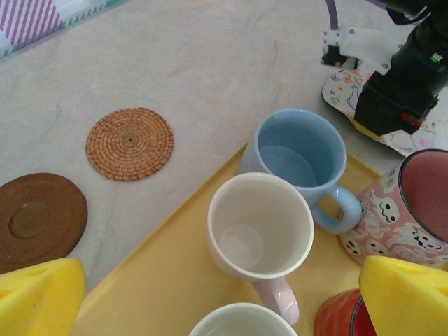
Is the sign of range_to(the blue cup near (296, 146)) minus range_to(the red cup near (343, 315)) positive or negative?
[A] negative
[B] positive
=> [B]
If I rotate the picture 270 degrees clockwise, is the gripper above or below the blue cup near (296, 146)?
[A] above
[B] below
=> [B]
Were the wrist camera rolled upside down about its lens axis, would the pink patterned cup near (403, 224) show up to the left or right of the blue cup near (296, 146)?
[A] right
[B] left
=> [B]
